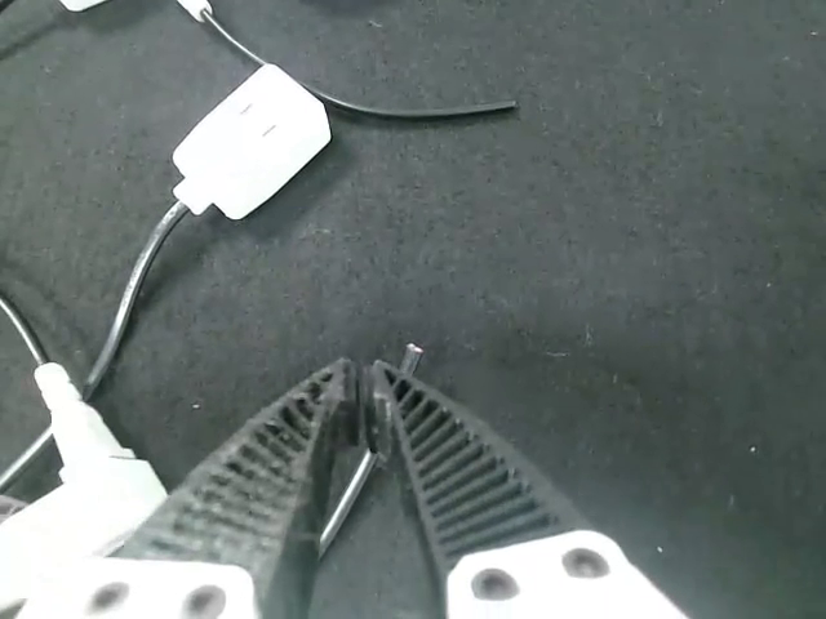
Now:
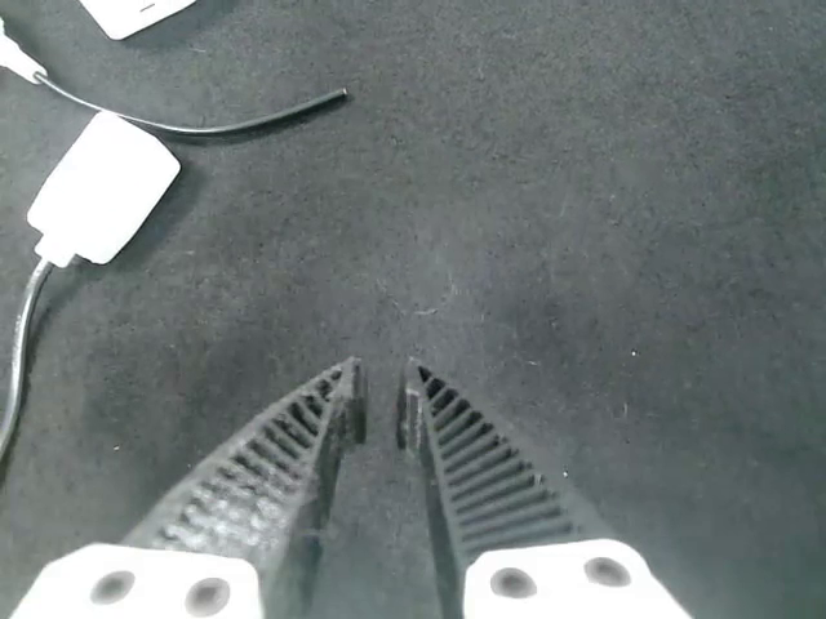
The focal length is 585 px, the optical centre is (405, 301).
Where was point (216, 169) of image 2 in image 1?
[366, 150]
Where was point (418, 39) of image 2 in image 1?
[603, 71]
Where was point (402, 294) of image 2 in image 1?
[533, 327]
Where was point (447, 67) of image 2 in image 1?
[627, 107]
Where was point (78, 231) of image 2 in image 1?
[225, 185]
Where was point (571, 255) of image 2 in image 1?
[713, 331]
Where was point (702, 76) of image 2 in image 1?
out of view
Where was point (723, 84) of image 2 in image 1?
out of view
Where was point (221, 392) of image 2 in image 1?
hidden
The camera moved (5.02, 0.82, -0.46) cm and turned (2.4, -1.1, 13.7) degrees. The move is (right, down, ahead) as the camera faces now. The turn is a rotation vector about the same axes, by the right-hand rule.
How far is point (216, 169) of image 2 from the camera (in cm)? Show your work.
In image 1: (366, 150)
Lens distortion: small
Corrected for the turn = (366, 150) rotated by (-2.4, 1.1, -13.7) degrees = (346, 188)
Parallax in x = 346 - 216 = 130 px
Pixels from centre = 346 - 405 = -59 px
Depth = (focal length * move right - pixels from centre * move ahead) / parallax = (585 * 5.02 - (-59) * (-0.46)) / 130 = (2936.7 - 27.14) / 130 = 2909.56 / 130 = 22.4 cm
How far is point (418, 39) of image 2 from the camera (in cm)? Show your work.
In image 1: (603, 71)
Lens distortion: small
Corrected for the turn = (603, 71) rotated by (-2.4, 1.1, -13.7) degrees = (555, 57)
Parallax in x = 555 - 418 = 137 px
Pixels from centre = 555 - 405 = 150 px
Depth = (focal length * move right - pixels from centre * move ahead) / parallax = (585 * 5.02 - 150 * (-0.46)) / 137 = (2936.7 - (-69)) / 137 = 3005.7 / 137 = 21.9 cm
